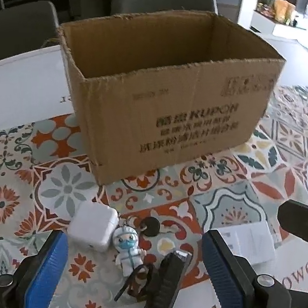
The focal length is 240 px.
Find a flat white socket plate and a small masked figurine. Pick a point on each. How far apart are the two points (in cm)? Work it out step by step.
Flat white socket plate: at (248, 243), depth ≈ 23.5 cm
Small masked figurine: at (128, 250), depth ≈ 22.9 cm
Offset across the image ≈ 13.1 cm
Depth offset = 23.5 - 22.9 = 0.6 cm
Distance = sqrt(offset across the image^2 + depth offset^2) = sqrt(13.1^2 + 0.6^2) = 13.1 cm
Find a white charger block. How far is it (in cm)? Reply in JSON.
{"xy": [93, 226], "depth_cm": 23.4}
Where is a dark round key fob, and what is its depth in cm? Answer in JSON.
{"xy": [151, 227], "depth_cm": 25.9}
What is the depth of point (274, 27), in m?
1.84
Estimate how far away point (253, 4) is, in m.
2.00
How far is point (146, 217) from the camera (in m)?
0.26
